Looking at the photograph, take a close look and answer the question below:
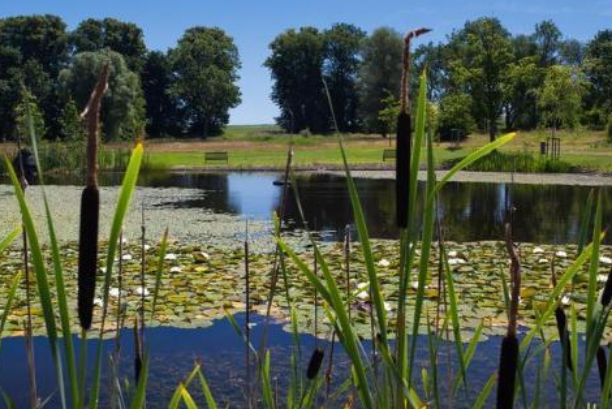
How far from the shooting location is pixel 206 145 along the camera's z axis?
49.8 metres

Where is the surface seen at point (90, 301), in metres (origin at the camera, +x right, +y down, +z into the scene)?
(-0.20, 0.09, 0.67)

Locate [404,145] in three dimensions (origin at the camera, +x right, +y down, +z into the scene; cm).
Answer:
(11, -7, 80)

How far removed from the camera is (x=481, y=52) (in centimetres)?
3556

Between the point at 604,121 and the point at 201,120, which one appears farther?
the point at 201,120

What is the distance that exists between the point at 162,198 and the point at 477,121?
23.0 m

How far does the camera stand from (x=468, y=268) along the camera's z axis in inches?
321

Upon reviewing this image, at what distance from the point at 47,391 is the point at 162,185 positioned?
19.4 meters

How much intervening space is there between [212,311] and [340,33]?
68.3m

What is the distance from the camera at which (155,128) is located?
211 feet

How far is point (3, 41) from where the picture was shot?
199 feet

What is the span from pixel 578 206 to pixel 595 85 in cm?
5272

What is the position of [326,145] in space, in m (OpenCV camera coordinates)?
(1.30, -3.94, 47.47)

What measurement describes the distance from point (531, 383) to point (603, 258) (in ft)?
13.7

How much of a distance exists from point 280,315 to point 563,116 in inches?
1144

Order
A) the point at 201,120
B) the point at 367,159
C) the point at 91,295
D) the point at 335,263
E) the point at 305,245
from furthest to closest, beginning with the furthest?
the point at 201,120 > the point at 367,159 > the point at 305,245 > the point at 335,263 > the point at 91,295

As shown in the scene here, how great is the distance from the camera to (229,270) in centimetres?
783

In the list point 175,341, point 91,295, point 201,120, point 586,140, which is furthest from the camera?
point 201,120

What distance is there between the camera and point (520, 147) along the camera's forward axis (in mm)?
36509

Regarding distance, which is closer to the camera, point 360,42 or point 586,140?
point 586,140

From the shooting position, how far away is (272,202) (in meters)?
17.7

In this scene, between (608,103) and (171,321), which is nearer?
(171,321)

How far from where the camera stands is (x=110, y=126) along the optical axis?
49.3 metres
